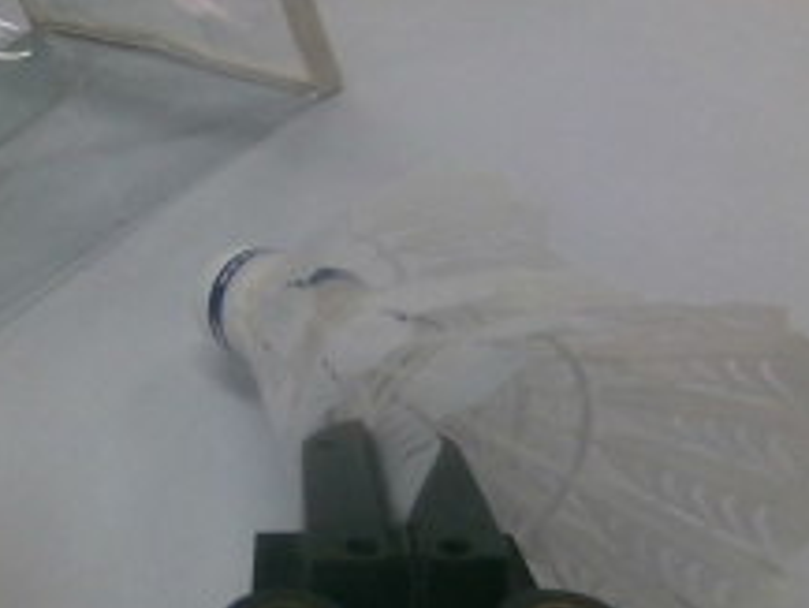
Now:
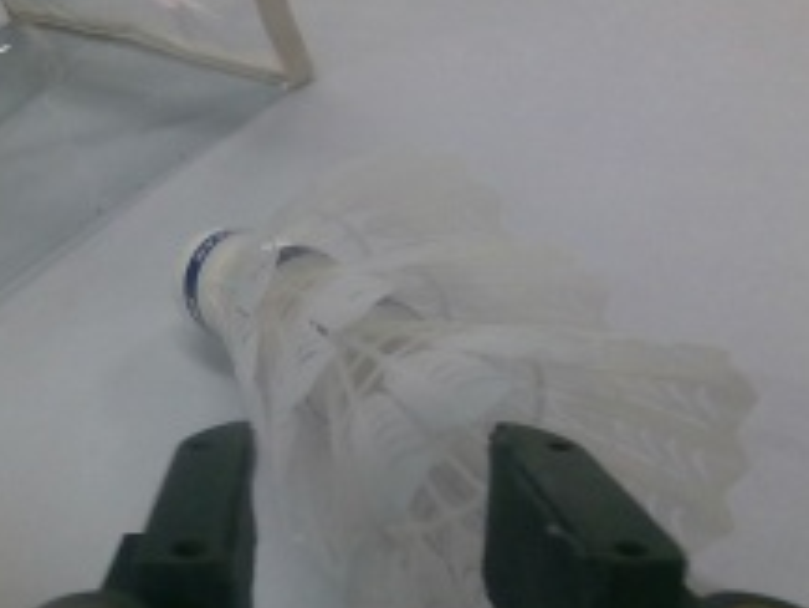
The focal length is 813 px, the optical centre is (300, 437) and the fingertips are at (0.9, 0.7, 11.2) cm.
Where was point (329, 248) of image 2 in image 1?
[361, 269]
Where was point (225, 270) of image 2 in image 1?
[251, 293]
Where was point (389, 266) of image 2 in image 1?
[424, 287]
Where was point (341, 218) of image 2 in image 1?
[373, 237]
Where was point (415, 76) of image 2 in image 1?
[448, 85]
